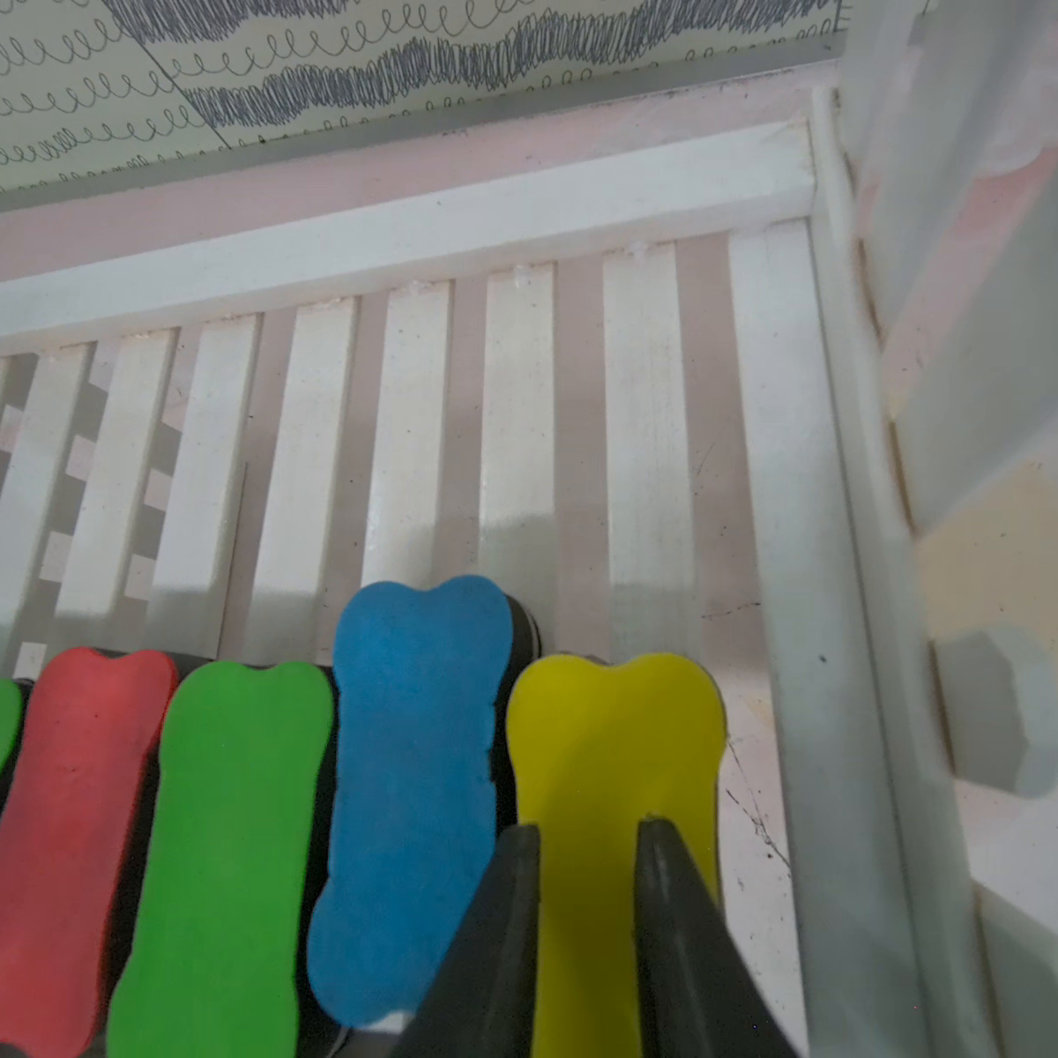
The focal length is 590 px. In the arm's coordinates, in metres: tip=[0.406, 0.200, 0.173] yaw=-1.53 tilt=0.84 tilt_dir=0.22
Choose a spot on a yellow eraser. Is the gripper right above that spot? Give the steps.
Yellow eraser: pixel (614, 733)
Where the gripper would land: (584, 854)
Offset right in the image ≈ 0.005 m
Offset up in the image ≈ 0.018 m
Image right, in the arm's axes = (cos(yaw), sin(yaw)) = (cos(-1.53), sin(-1.53)) = (0.041, -0.999)
Image up, in the arm's axes = (-sin(yaw), cos(yaw)) = (0.999, 0.041)
Move = offset right × image right + offset up × image up = 0.005 × (0.041, -0.999) + 0.018 × (0.999, 0.041) = (0.018, -0.004) m
Target = tip + move = (0.406, 0.200) + (0.018, -0.004) = (0.424, 0.196) m
Distance to move = √(0.018² + (-0.004)²) = 0.018 m
Lined up (within 0.02 m)? 0.018 < 0.02, so yes
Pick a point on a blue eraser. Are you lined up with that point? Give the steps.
Blue eraser: pixel (420, 733)
Where the gripper would land: (584, 854)
Offset right in the image ≈ -0.032 m
Offset up in the image ≈ 0.018 m
Image right, in the arm's axes = (cos(yaw), sin(yaw)) = (cos(-1.53), sin(-1.53)) = (0.041, -0.999)
Image up, in the arm's axes = (-sin(yaw), cos(yaw)) = (0.999, 0.041)
Move = offset right × image right + offset up × image up = -0.032 × (0.041, -0.999) + 0.018 × (0.999, 0.041) = (0.017, 0.033) m
Target = tip + move = (0.406, 0.200) + (0.017, 0.033) = (0.423, 0.233) m
Distance to move = √(0.017² + 0.033²) = 0.037 m
Lined up (within 0.02 m)? 0.037 ≥ 0.02, so no
